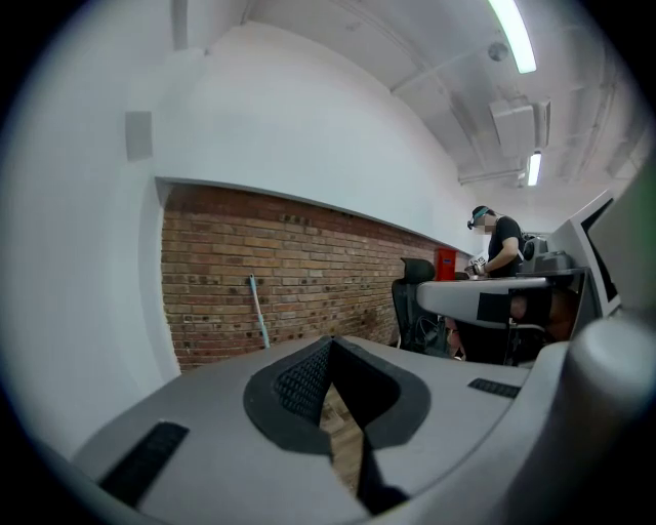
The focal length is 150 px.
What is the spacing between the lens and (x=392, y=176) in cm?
121.9

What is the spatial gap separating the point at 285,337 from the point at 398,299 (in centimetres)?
78.4

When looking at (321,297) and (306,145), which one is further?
(321,297)

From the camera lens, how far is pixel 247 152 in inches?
25.22

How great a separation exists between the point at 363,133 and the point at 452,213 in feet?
6.864

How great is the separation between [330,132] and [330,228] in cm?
67.3

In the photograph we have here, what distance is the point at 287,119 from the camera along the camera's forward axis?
2.341ft

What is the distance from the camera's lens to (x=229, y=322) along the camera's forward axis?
2.618 ft

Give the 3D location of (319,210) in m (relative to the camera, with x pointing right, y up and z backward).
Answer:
(-0.071, 0.355, -1.049)

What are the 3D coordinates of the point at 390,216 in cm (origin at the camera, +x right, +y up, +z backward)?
(51.0, 37.7, -123.1)

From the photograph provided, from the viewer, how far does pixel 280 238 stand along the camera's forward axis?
0.928 m

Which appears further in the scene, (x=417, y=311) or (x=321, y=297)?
(x=321, y=297)

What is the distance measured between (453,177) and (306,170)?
2.943m

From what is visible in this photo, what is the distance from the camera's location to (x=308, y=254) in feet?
3.399

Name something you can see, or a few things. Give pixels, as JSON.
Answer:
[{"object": "person", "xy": [499, 241]}]

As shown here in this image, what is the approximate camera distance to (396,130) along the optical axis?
123.8 centimetres

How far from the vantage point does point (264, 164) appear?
2.289 feet

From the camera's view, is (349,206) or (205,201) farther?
(349,206)
